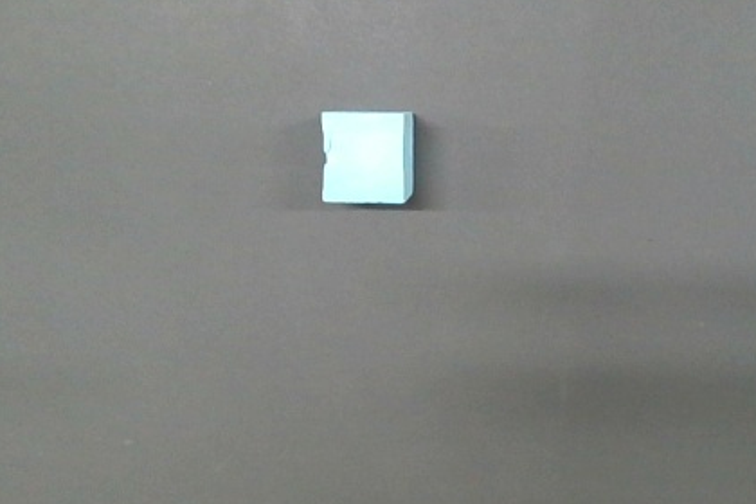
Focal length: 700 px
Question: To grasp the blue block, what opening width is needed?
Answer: 61 mm

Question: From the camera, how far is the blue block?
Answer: 489 mm

